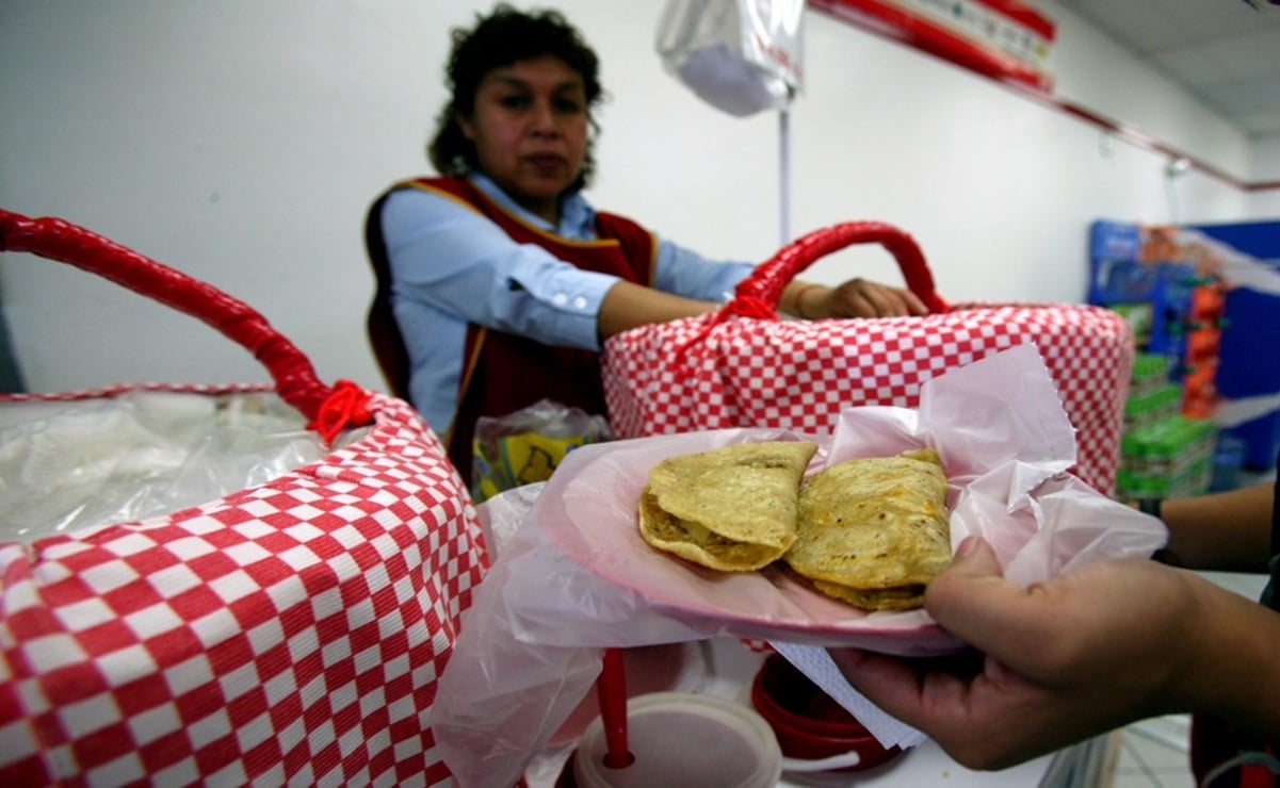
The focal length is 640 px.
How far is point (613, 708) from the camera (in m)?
0.44
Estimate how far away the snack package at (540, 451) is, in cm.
75.7
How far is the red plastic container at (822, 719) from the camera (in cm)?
53.0
